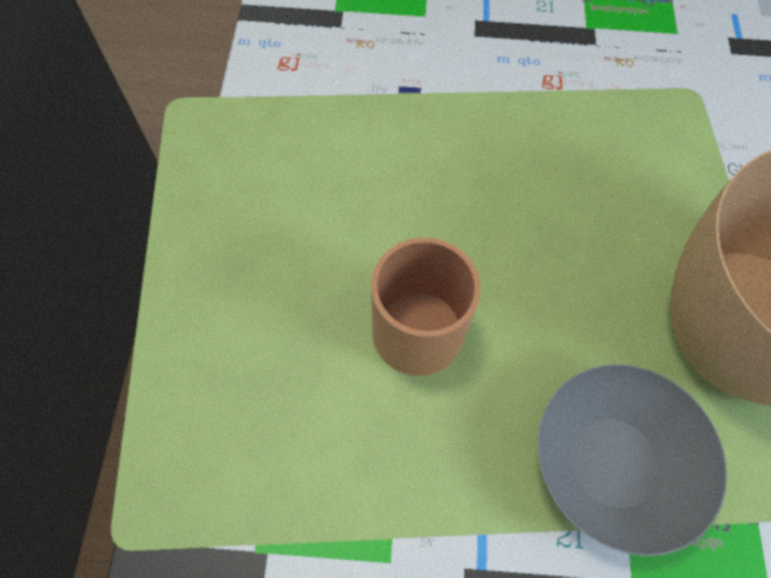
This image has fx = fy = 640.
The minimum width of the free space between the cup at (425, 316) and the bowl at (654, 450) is 70 millimetres.
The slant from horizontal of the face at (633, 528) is 44°.
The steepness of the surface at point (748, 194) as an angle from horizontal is 82°.
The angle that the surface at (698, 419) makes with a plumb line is 35°.
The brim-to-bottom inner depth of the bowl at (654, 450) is 31 millimetres.
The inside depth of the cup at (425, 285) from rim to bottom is 77 millimetres.
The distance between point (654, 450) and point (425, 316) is 185 millimetres.
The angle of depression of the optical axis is 65°.
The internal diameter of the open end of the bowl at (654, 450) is 119 millimetres.
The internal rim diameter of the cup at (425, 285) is 62 millimetres.
